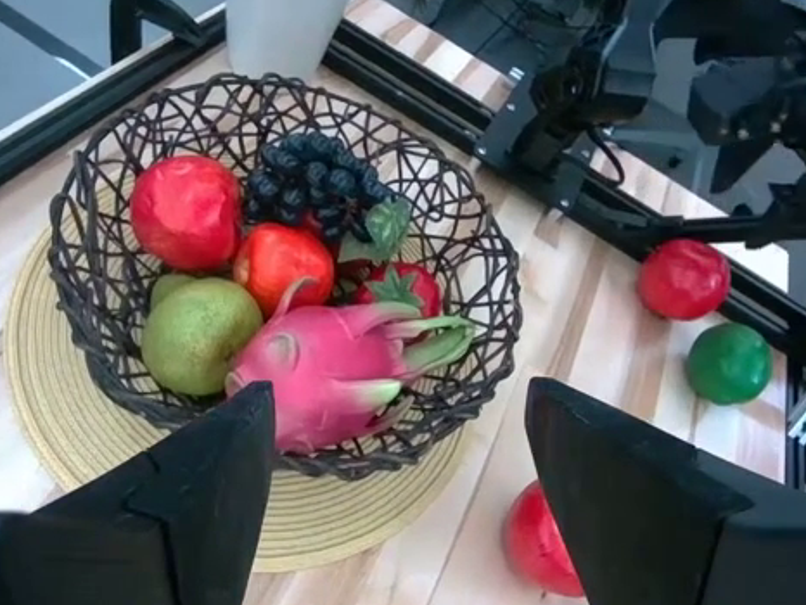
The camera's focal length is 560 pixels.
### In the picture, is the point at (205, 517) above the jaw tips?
No.

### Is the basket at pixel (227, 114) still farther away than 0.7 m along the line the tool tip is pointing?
No.

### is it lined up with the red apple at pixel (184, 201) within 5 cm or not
No.

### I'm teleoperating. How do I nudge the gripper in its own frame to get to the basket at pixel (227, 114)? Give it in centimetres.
Measured from the fingertips in the gripper frame, the basket at pixel (227, 114) lies 10.9 cm to the left, 4.8 cm up and 37.6 cm forward.

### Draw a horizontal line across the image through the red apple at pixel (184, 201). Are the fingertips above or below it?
The fingertips appear below the red apple at pixel (184, 201) in the image.

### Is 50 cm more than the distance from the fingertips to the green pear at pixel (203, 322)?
Yes.

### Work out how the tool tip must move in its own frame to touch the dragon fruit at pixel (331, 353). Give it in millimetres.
You'd move 22 mm to the left, 80 mm down and 200 mm forward.

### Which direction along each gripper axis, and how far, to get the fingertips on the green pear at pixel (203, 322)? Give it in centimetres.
The TCP reaches the green pear at pixel (203, 322) after a tool-frame translation of 10.2 cm to the left, 7.1 cm down and 22.7 cm forward.

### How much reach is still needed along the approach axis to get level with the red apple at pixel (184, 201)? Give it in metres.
Still 0.277 m.

